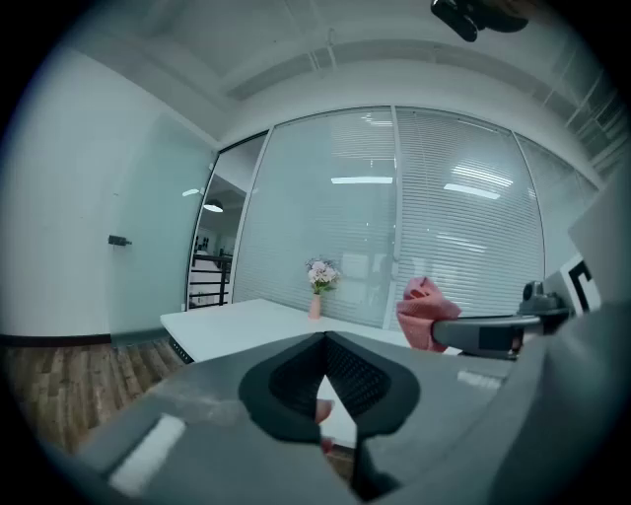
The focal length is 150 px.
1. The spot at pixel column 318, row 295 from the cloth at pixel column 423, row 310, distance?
628 millimetres
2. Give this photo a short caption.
Gripper's view of a bright office
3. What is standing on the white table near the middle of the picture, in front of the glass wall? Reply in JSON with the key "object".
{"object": "pink vase of flowers"}
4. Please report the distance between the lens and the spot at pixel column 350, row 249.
796 millimetres
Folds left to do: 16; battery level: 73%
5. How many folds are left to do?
16 folds
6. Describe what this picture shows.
A fisheye view over a dark gripper shows a white table with a vase of flowers, a pink cloth held by another gripper on the right, and a glass wall with blinds behind.
